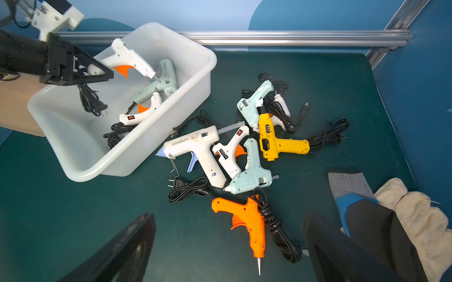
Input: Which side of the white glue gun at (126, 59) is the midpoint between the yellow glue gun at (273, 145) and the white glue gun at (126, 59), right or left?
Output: right
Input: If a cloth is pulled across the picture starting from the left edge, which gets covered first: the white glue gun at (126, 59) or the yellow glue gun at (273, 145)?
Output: the white glue gun
